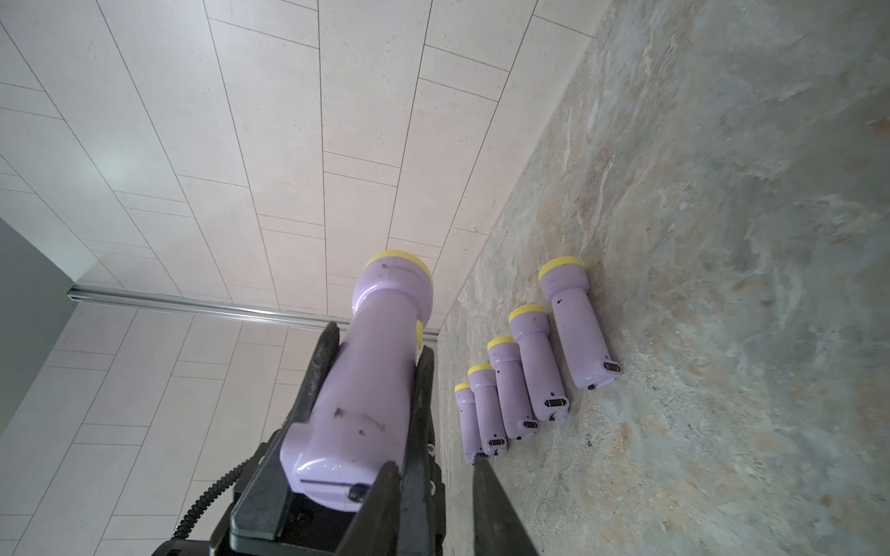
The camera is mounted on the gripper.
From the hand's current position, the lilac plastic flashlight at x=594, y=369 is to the right.
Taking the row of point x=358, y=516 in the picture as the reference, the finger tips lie above it.
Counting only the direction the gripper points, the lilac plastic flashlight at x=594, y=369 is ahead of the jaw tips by 0.159 metres.
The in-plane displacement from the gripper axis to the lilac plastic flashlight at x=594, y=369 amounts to 0.144 metres right and 0.091 metres down.
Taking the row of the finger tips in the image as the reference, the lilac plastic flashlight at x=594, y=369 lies above it.
